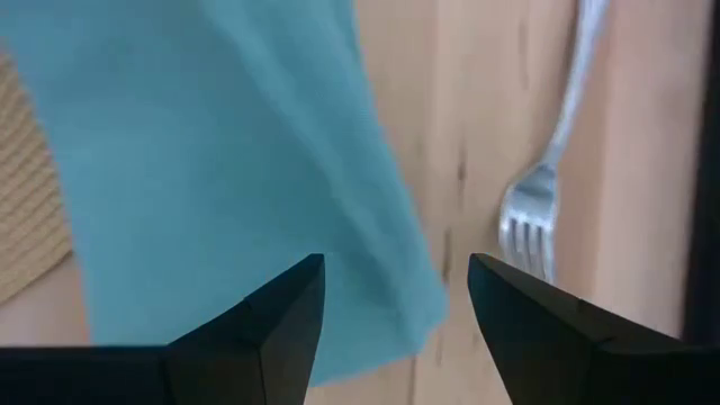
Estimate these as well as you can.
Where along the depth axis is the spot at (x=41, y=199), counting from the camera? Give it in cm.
14.1 centimeters
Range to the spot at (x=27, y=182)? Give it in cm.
14.0 centimeters
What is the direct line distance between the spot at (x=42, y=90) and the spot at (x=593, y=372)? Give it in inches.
7.5 inches
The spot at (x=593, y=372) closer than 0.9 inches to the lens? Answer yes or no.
no
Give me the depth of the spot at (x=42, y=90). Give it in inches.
5.4 inches
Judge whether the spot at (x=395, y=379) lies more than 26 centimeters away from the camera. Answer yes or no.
no
